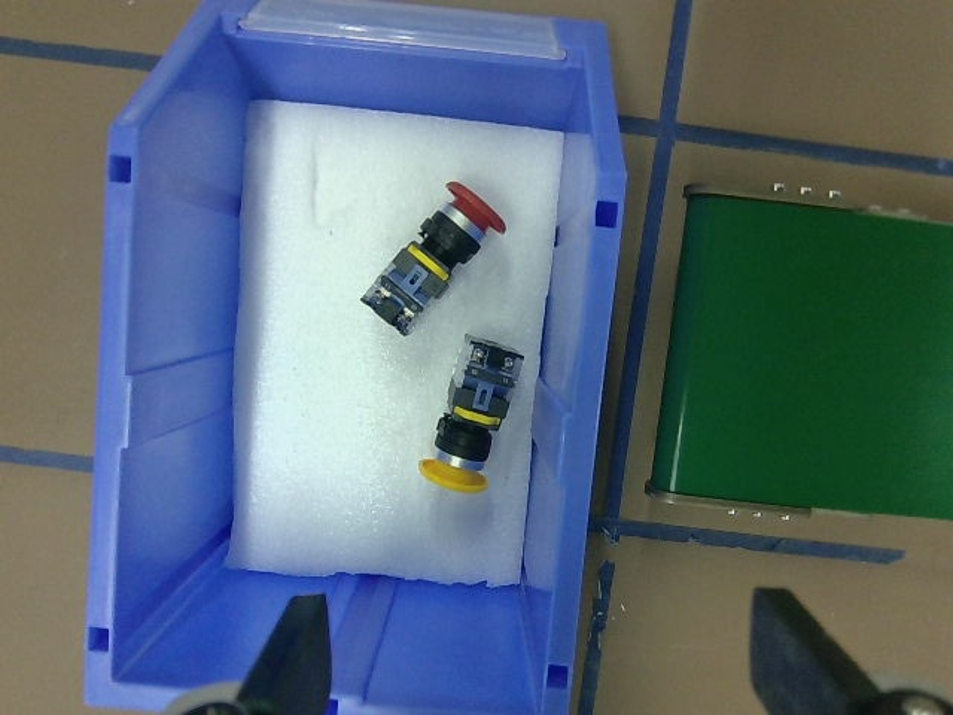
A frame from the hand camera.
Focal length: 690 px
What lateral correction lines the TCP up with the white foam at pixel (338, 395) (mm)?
93 left
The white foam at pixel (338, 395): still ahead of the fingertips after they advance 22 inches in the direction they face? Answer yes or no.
no
